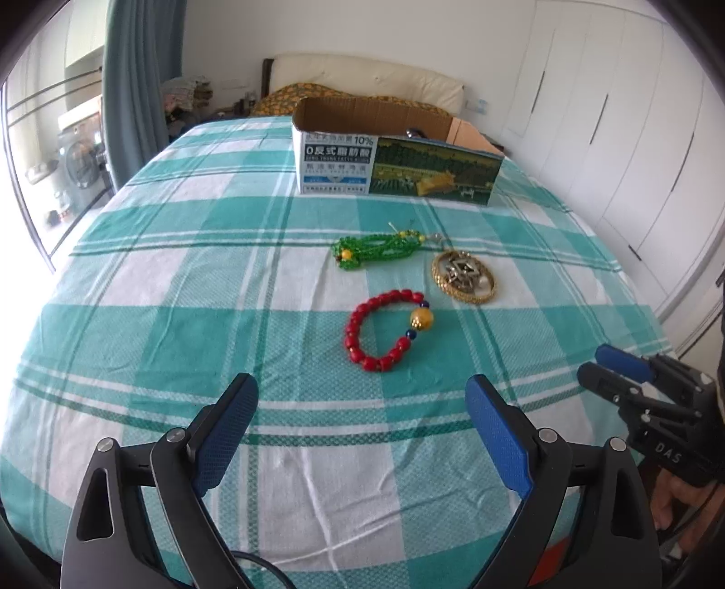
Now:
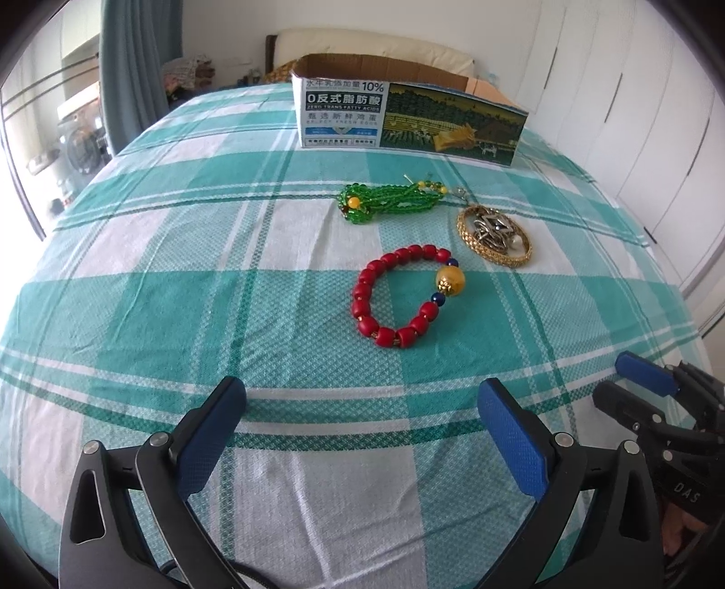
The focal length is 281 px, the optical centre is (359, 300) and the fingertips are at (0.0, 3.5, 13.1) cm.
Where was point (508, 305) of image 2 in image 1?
[470, 336]
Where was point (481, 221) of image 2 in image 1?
[451, 266]
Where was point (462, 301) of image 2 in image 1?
[431, 335]
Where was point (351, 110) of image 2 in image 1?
[344, 162]
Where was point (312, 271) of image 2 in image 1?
[313, 311]
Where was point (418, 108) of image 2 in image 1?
[403, 158]
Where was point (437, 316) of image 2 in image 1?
[409, 347]
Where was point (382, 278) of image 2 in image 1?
[368, 318]
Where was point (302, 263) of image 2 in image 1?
[305, 304]
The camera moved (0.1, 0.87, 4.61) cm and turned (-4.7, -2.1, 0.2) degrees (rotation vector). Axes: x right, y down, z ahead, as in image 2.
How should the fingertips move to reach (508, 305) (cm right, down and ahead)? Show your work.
Same point in image 1: (470, 336)
Lens distortion: too large to triangulate
Depth by eye: about 15.9 cm
Right of the camera: about 9.3 cm
Down from the camera: about 0.3 cm
From the fingertips = (right, down, depth) - fingertips = (9.3, 0.3, 15.9) - (0.0, 3.5, 13.1) = (9.3, -3.2, 2.8) cm
Between the fingers? no
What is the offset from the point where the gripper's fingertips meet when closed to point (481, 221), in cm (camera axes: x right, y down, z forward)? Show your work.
Same point in image 1: (451, 266)
Lens distortion: too large to triangulate
Depth by eye: about 18.9 cm
Right of the camera: about 9.1 cm
Down from the camera: about -5.9 cm
From the fingertips = (right, down, depth) - fingertips = (9.1, -5.9, 18.9) - (0.0, 3.5, 13.1) = (9.1, -9.4, 5.8) cm
Between the fingers? no
